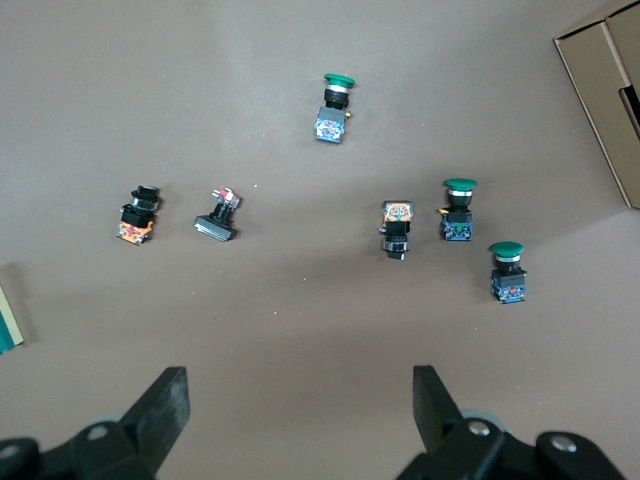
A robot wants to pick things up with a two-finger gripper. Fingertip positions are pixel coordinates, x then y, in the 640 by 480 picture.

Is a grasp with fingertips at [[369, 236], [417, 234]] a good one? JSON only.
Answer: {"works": true}

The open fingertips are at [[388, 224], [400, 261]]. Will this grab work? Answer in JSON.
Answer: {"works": false, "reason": "finger_hits_object"}

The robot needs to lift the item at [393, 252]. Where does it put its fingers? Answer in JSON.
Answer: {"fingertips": [[372, 227], [414, 230]]}

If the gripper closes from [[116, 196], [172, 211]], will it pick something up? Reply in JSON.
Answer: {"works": true}

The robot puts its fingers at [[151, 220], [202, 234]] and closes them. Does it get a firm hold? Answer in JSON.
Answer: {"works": false, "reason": "finger_hits_object"}

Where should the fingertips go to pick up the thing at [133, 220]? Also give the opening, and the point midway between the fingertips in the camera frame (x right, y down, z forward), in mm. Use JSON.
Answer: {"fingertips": [[114, 203], [169, 225]], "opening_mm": 79, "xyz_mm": [-246, -37, 526]}

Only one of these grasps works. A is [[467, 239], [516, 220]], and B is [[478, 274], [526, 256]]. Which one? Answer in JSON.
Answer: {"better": "B", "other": "misses"}

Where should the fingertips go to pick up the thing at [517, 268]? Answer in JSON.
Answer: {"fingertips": [[484, 273], [528, 267]]}

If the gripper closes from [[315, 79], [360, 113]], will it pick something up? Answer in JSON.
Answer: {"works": true}

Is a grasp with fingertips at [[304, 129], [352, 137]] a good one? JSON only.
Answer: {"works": true}

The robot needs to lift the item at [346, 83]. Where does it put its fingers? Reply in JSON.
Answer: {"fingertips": [[312, 105], [358, 115]]}

